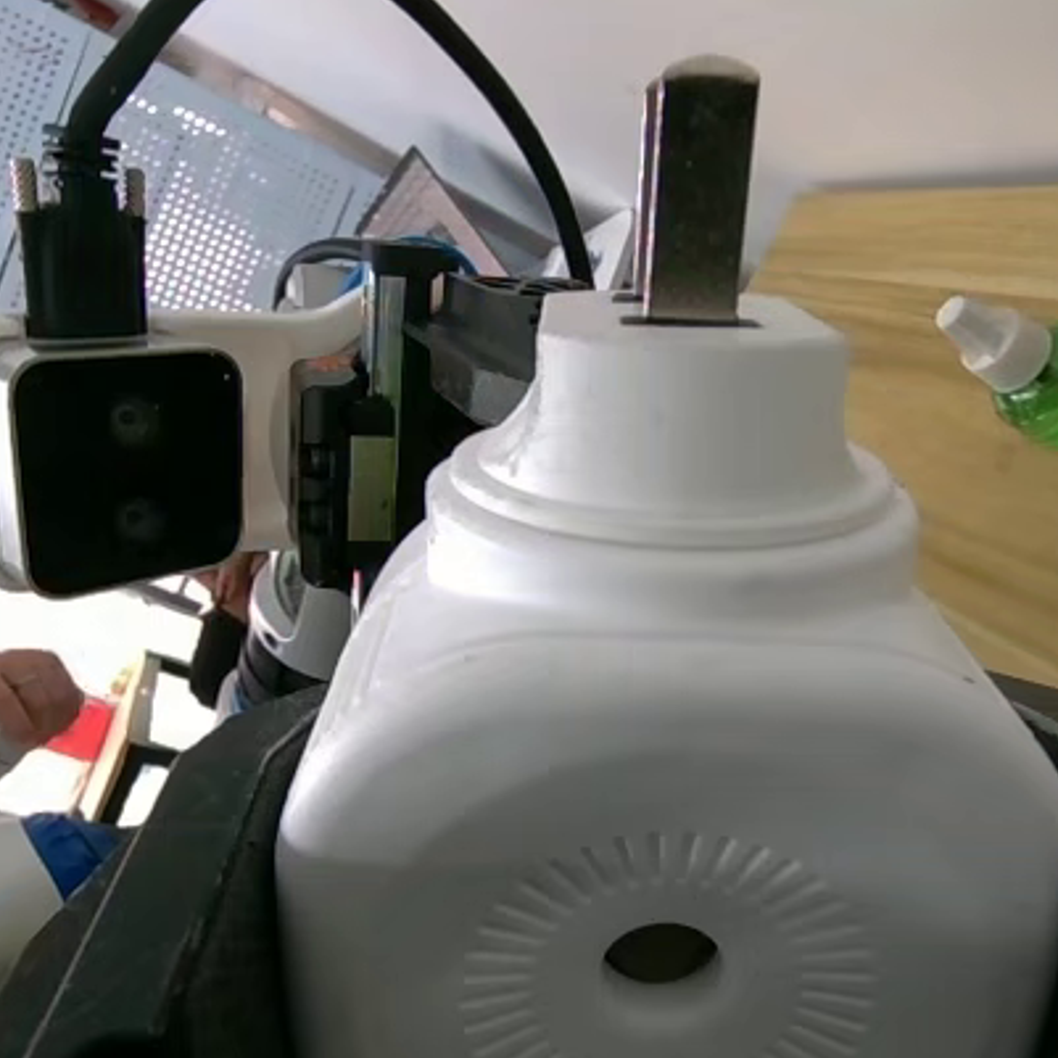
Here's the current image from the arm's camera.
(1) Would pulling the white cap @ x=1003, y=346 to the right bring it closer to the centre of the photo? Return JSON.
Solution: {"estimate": "no"}
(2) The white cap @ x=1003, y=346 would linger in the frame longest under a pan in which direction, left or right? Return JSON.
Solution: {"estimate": "right"}
